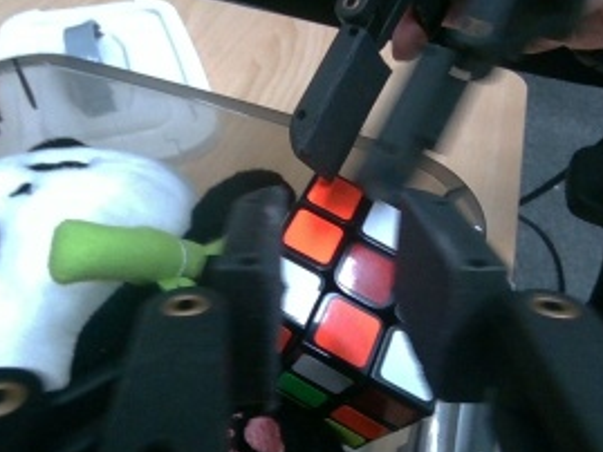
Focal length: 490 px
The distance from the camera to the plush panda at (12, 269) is 17 centimetres.
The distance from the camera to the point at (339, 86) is 13 centimetres.
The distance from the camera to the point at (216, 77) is 44 centimetres.
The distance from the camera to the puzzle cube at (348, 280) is 14 centimetres.
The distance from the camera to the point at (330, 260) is 14 centimetres.
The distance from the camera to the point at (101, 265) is 14 centimetres.
